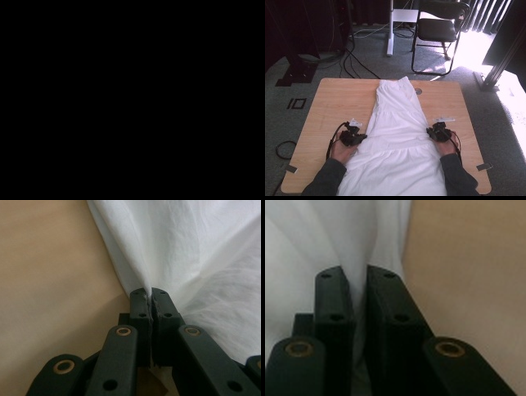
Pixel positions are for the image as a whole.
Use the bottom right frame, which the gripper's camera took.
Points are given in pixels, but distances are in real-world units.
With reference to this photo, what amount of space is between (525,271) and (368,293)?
0.062 meters

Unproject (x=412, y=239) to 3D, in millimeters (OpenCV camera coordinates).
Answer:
(5, -19, 116)

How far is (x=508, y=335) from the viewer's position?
0.120 meters

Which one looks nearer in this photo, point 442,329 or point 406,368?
point 406,368

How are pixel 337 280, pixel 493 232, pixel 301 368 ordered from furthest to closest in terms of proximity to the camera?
pixel 493 232 → pixel 337 280 → pixel 301 368

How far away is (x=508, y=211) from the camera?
0.135m

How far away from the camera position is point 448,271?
126 mm

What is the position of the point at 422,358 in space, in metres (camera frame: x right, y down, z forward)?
(0.005, 0.013, 0.075)

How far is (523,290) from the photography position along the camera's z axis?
4.93 inches

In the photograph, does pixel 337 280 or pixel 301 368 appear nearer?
pixel 301 368

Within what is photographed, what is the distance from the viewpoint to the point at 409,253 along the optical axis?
0.111 m

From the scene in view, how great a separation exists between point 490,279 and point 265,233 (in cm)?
8.0

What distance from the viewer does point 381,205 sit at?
0.116 meters

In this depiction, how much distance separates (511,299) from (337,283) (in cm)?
6.3

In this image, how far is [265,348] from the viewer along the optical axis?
0.090 metres

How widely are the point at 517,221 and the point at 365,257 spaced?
0.062m

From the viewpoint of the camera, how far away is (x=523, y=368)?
11.7 centimetres

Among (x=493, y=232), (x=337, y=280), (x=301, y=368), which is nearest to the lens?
(x=301, y=368)

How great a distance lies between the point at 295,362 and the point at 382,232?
0.059 metres

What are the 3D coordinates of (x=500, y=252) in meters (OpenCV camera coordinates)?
(0.036, -0.016, 0.129)

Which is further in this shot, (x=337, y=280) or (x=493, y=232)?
(x=493, y=232)

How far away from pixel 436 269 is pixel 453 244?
12 millimetres

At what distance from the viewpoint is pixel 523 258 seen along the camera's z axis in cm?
12.9
